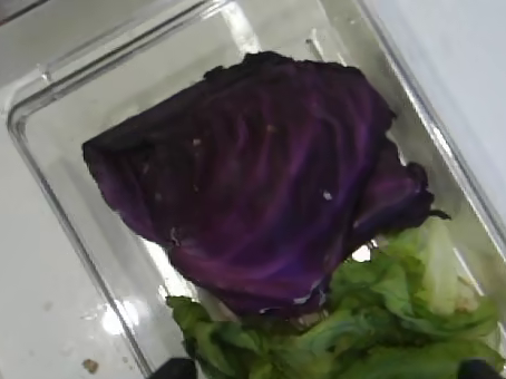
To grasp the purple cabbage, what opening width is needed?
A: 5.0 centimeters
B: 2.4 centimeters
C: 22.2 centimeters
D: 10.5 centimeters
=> D
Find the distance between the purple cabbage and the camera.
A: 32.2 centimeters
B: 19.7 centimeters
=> B
